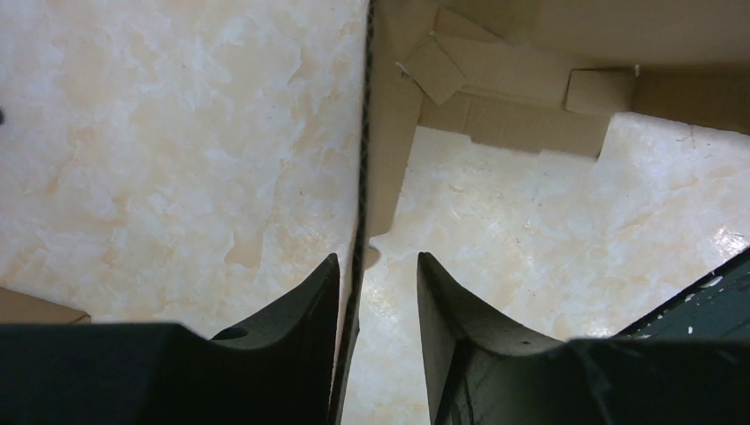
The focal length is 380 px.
**Would a small pan to the left move the box at 514,73 closer to the edge of the picture?**
Yes

**If the photo were flipped vertically, which side would the box at 514,73 be on, left or right?**
Right

**Would taping a card over the left half of the image leave the cardboard at 24,309 mostly uncovered?**
No

